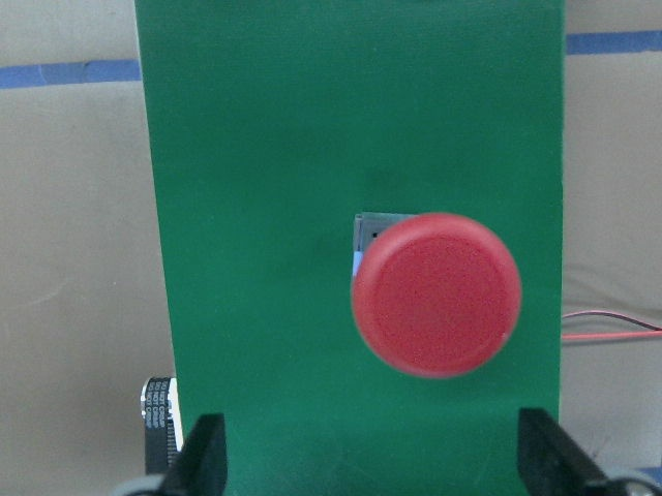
the point at [648, 30] distance from viewpoint	24 cm
the point at [515, 45] observed depth	17 cm
closest to lens, the point at [587, 22] or the point at [258, 165]	the point at [258, 165]
